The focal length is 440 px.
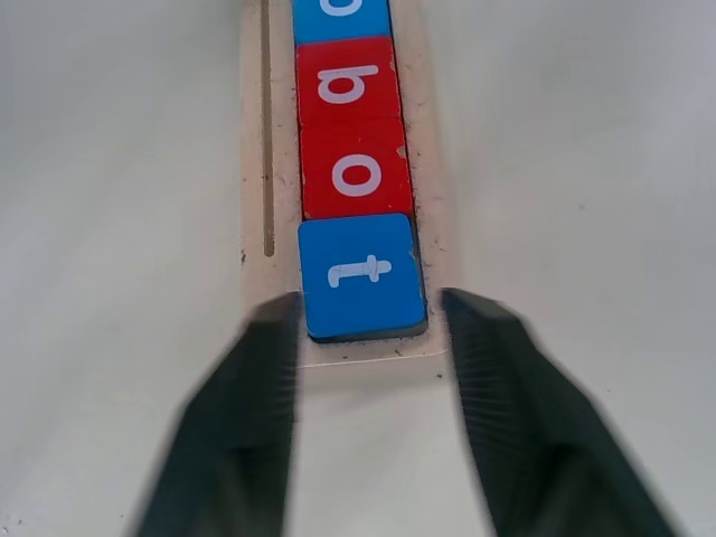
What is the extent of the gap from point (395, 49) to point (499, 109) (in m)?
0.04

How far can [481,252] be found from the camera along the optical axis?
0.14m

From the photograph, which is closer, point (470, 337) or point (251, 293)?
point (470, 337)

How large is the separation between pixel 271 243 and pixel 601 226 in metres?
0.10

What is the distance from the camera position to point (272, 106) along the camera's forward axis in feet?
0.48

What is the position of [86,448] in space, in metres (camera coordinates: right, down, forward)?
(-0.082, 0.056, 0.134)

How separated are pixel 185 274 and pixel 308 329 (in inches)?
2.22

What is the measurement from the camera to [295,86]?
144mm

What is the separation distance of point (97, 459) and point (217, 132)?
11.5cm

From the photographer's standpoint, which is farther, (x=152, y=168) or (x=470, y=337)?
(x=152, y=168)

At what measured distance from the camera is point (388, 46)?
0.14 meters

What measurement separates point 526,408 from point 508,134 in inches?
4.39

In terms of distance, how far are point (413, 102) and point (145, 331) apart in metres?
0.11

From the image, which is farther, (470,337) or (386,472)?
(386,472)

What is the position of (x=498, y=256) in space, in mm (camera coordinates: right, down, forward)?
(45, -4, 137)

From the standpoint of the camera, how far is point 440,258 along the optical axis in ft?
0.41

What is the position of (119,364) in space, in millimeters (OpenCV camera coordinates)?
(-74, 31, 140)

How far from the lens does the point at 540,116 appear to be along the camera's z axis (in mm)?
150

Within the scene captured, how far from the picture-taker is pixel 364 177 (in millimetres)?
127

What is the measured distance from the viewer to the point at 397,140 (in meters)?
0.13

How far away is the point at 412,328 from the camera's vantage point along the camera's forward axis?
112mm
